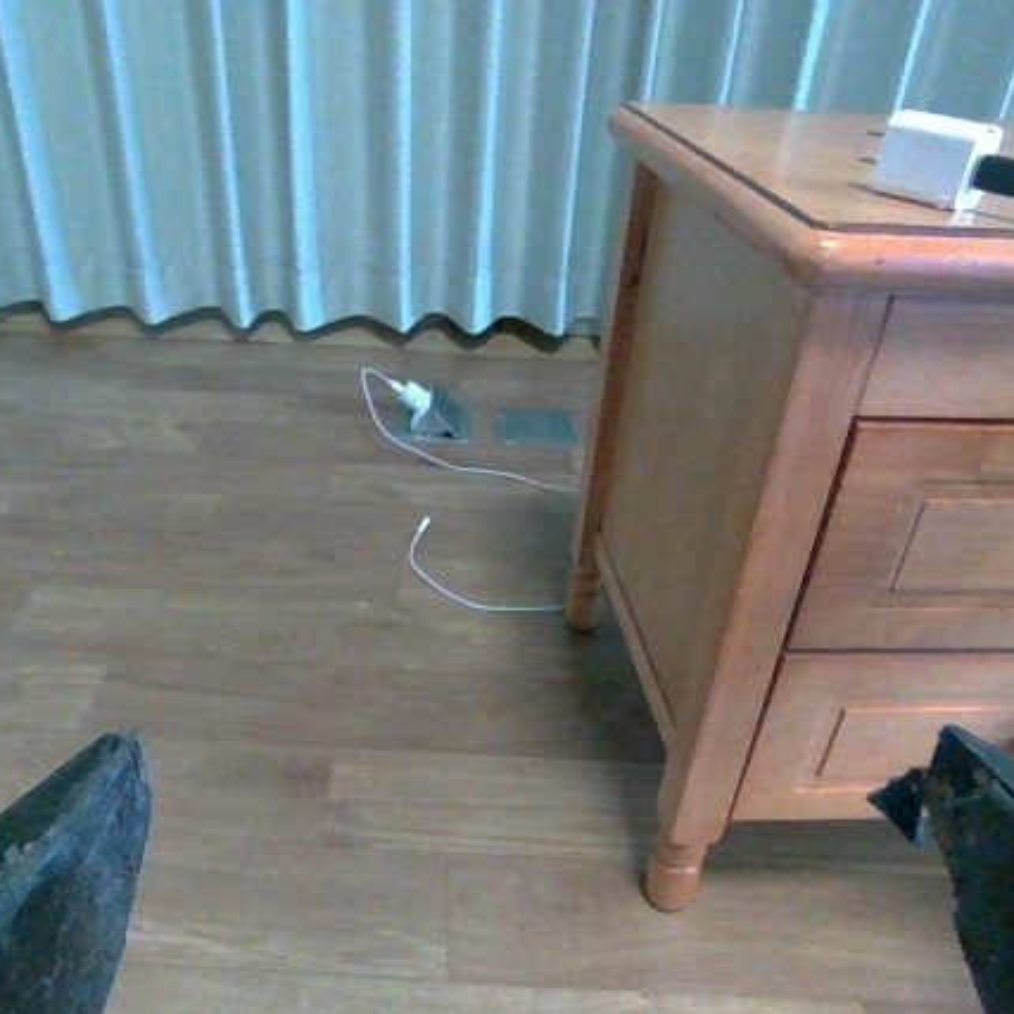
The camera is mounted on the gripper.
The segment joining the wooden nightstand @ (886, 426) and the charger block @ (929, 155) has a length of 0.128 meters.
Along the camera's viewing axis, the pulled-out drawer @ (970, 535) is 0.523 meters out.
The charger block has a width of 0.047 meters.
